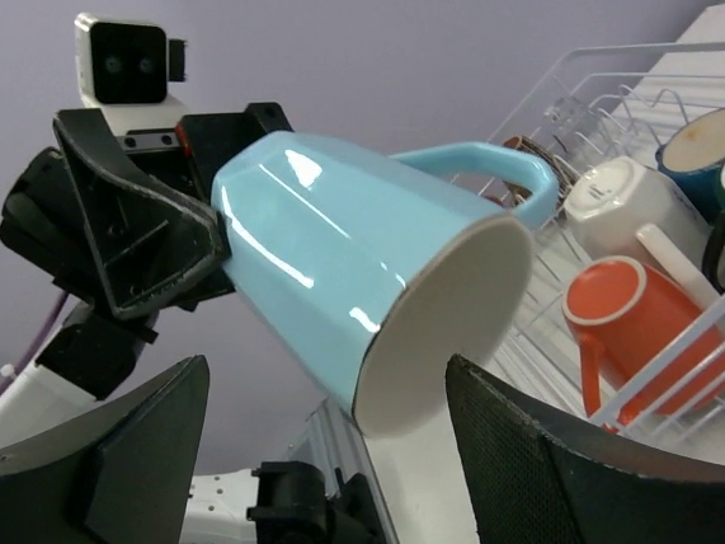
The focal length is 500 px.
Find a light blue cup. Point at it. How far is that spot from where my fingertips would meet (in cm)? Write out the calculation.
Where the fingertips would meet: at (324, 359), depth ≈ 14.9 cm
Light blue cup: at (382, 271), depth ≈ 13.3 cm
Forward = object depth - fingertip depth = 13.3 - 14.9 = -1.6 cm
Right of the fingertips ≈ 1.6 cm
Down from the fingertips ≈ -2.5 cm
Straight-line distance = sqrt(forward^2 + right^2 + down^2) = sqrt((-1.6)^2 + 1.6^2 + (-2.5)^2) = 3.4 cm
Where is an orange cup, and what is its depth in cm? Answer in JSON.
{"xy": [625, 310], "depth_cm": 30.9}
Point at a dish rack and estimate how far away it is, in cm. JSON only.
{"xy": [596, 109], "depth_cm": 65.9}
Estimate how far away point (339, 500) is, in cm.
60.8
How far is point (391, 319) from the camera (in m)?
0.130
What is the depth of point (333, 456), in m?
0.695
